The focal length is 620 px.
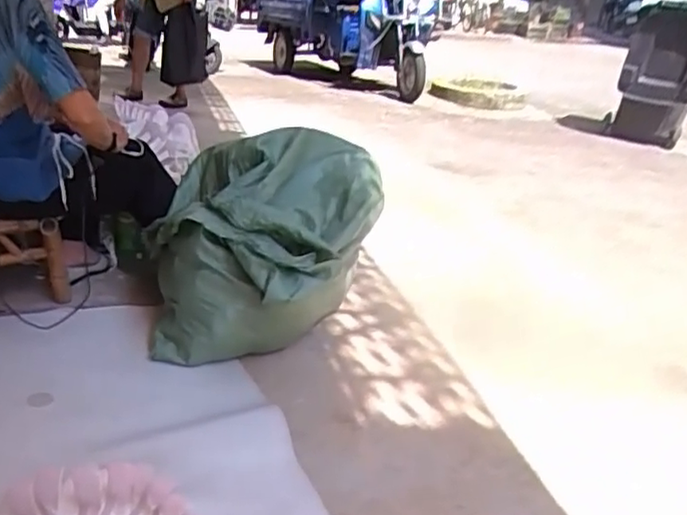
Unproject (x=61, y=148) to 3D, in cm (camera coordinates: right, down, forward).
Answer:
(-64.5, -25.1, 136.3)

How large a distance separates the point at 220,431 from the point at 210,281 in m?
0.330

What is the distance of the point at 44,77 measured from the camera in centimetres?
120.2

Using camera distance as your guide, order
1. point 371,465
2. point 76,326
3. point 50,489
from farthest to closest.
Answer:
point 76,326
point 371,465
point 50,489

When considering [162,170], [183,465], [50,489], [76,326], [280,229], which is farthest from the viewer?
[162,170]

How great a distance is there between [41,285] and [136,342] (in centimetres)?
42.3

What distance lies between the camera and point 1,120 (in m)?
1.258

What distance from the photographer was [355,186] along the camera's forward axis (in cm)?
154.6

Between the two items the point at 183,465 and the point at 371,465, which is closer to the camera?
the point at 183,465

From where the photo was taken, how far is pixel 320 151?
1.591 metres

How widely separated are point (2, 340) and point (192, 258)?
0.507 m

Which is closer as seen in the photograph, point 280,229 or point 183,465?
point 183,465

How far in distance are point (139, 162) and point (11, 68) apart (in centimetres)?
38.5

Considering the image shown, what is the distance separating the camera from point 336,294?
163.3 cm

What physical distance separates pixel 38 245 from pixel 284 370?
68.1 centimetres

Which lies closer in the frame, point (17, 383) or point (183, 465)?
point (183, 465)

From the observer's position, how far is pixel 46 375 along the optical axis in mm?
1253

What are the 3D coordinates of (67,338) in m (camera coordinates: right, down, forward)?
(-0.657, 0.189, 1.378)

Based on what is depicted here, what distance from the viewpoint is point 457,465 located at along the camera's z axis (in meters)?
1.197

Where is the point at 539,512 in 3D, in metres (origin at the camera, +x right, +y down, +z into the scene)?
(0.344, 0.454, 1.121)

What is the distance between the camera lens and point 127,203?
1.483 m

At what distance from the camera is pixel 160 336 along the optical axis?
1.357m

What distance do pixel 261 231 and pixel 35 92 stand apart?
0.550m
